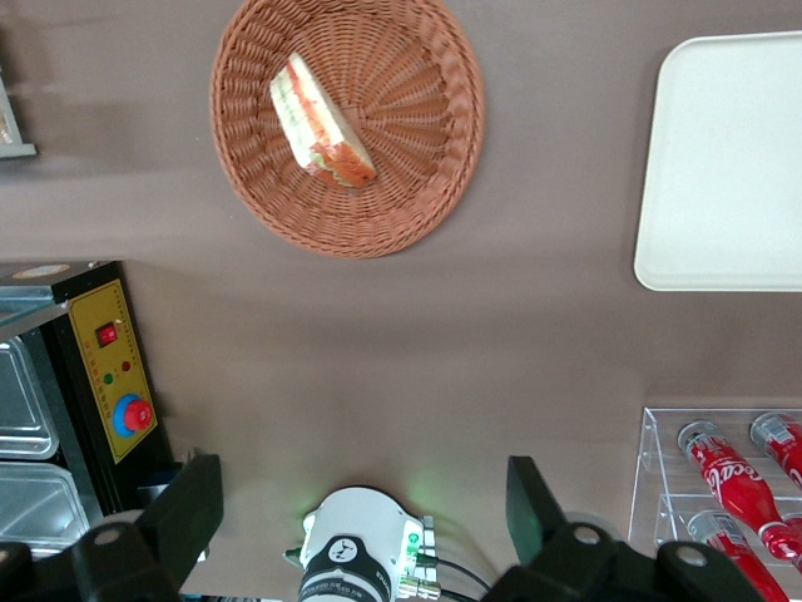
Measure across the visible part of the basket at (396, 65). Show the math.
True span: about 28.9 cm
Edges: (213, 129), (483, 129)
Apparent span = 483 - 213 = 270 px
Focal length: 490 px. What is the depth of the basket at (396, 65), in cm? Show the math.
Depth = focal length * true span / apparent span = 490 * 28.9 / 270 = 52.4 cm
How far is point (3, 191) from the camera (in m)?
0.642
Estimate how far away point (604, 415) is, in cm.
64.4
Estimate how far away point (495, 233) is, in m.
0.578
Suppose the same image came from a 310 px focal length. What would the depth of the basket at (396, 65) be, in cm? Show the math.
Depth = focal length * true span / apparent span = 310 * 28.9 / 270 = 33.2 cm
